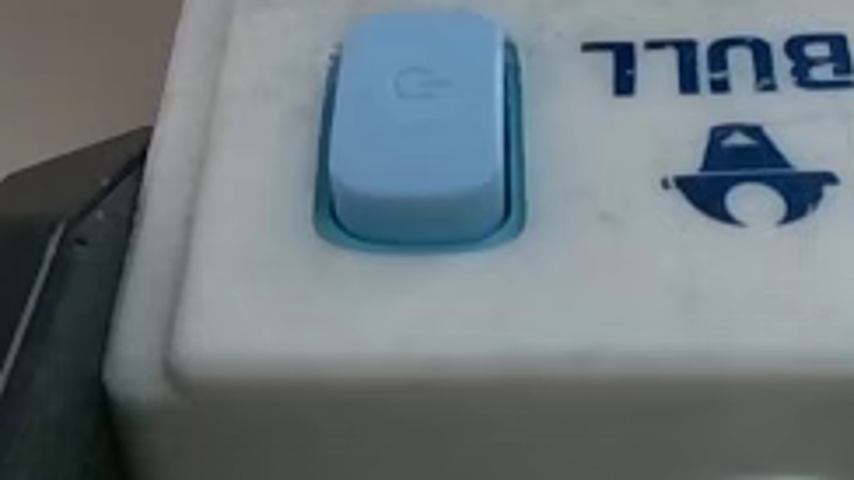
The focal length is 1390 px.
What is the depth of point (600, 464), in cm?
8.2
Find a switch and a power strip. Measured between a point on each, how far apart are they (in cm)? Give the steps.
Switch: pixel (414, 124), depth ≈ 8.8 cm
Power strip: pixel (764, 317), depth ≈ 7.9 cm
Offset in the image plane ≈ 2.3 cm
Depth offset = 8.8 - 7.9 = 0.9 cm
Distance = √(offset in the image plane² + depth offset²) = √(2.3² + 0.9²) = 2.5 cm
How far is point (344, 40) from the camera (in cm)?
9.4
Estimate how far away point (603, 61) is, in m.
0.096
